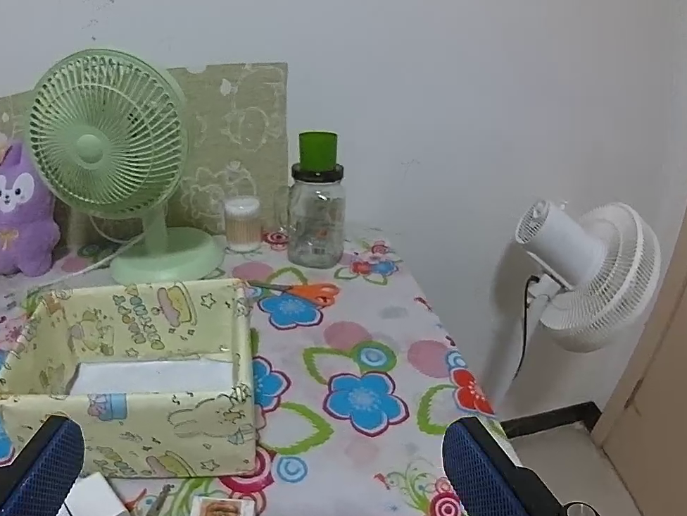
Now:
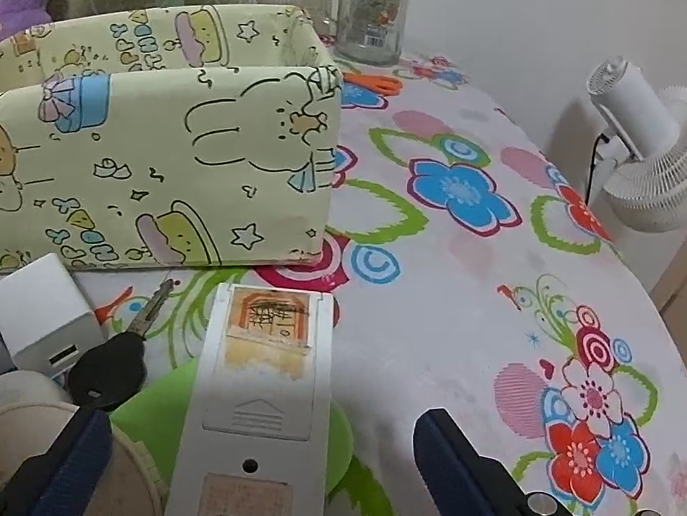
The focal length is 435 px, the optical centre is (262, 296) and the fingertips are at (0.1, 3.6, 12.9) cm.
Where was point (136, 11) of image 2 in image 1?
[129, 272]
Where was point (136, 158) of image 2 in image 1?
[144, 433]
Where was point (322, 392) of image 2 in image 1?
out of view
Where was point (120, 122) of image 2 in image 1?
[134, 418]
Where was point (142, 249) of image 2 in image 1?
[150, 470]
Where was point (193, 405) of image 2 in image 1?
out of view
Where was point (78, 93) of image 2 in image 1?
[109, 404]
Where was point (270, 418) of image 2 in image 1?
out of view
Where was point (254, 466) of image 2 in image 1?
out of view
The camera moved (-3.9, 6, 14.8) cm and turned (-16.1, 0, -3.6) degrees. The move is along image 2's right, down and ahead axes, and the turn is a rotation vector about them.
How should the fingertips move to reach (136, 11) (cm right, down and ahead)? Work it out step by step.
In image 1: (129, 272)
Lens distortion: too large to triangulate
Estimated depth ≈ 23.2 cm
Right of the camera ≈ -8.3 cm
Down from the camera ≈ -18.7 cm
Offset = (right, down, depth) - fingertips = (-8.3, -18.7, 23.2) - (0.1, 3.6, 12.9) = (-8.4, -22.3, 10.3) cm
Is that point where the fingertips would close? no
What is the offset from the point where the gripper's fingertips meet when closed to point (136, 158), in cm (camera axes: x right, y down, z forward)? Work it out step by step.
In image 1: (144, 433)
Lens distortion: too large to triangulate
Estimated depth ≈ 15.4 cm
Right of the camera ≈ -4.8 cm
Down from the camera ≈ -5.2 cm
Offset = (right, down, depth) - fingertips = (-4.8, -5.2, 15.4) - (0.1, 3.6, 12.9) = (-4.9, -8.8, 2.5) cm
Is that point where the fingertips would close? no
